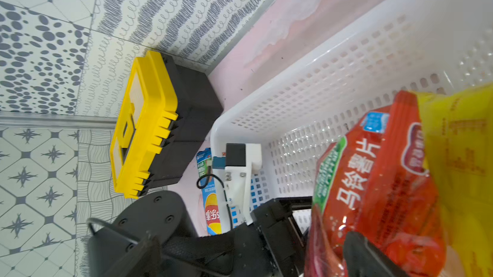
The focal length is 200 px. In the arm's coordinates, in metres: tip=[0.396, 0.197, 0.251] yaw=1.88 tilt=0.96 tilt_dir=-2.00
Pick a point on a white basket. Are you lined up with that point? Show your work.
White basket: pixel (451, 35)
Going straight down, the gripper lands at: (384, 190)
Offset right in the picture ≈ 0.073 m
Offset up in the picture ≈ 0.132 m
Picture right, in the arm's axes = (cos(yaw), sin(yaw)) = (cos(1.88), sin(1.88)) = (-0.304, 0.953)
Picture up, in the arm's axes = (-sin(yaw), cos(yaw)) = (-0.953, -0.304)
Move = offset right × picture right + offset up × picture up = 0.073 × (-0.304, 0.953) + 0.132 × (-0.953, -0.304) = (-0.148, 0.029) m
New position = tip + move = (0.396, 0.197) + (-0.148, 0.029) = (0.248, 0.226) m
Length of the move = √((-0.148)² + 0.029²) = 0.151 m
Lined up (within 0.02 m)? 0.151 ≥ 0.02, so no
